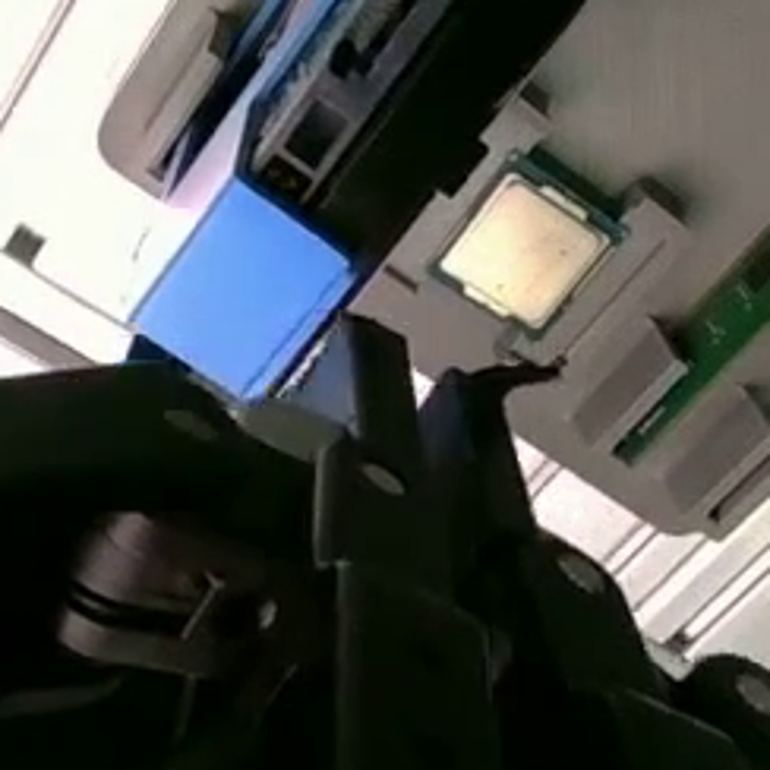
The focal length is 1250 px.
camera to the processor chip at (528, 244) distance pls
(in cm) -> 31.1 centimeters
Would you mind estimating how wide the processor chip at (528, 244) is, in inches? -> 1.3 inches
